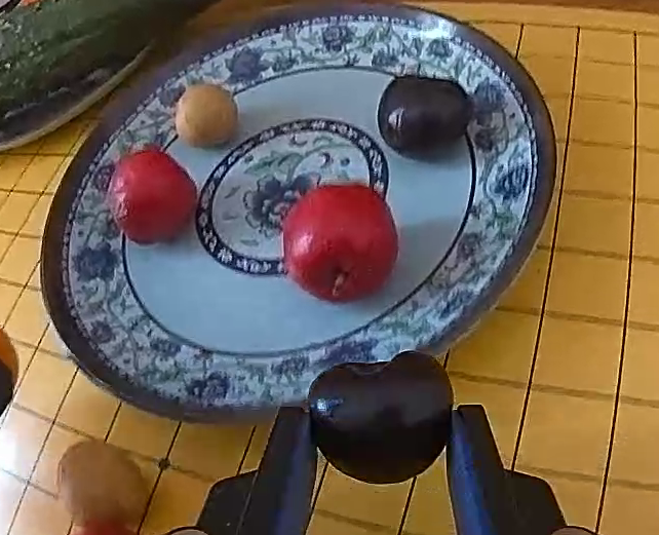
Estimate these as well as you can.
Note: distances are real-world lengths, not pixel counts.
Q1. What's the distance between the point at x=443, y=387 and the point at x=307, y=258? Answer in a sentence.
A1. The estimated distance from the point at x=307, y=258 to the point at x=443, y=387 is 2.4 in.

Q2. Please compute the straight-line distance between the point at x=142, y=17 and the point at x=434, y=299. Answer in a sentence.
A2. distance from the point at x=142, y=17 to the point at x=434, y=299 is roughly 7.0 in

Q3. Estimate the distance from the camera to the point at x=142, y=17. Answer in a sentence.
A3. The camera sees the point at x=142, y=17 at a depth of 9.7 in.

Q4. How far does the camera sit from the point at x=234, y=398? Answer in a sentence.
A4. The point at x=234, y=398 appears at a camera distance of 6.4 in.

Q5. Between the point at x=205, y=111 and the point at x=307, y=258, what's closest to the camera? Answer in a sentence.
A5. Comparing the point at x=205, y=111 and the point at x=307, y=258, the smaller distance from the camera belongs to the point at x=307, y=258.

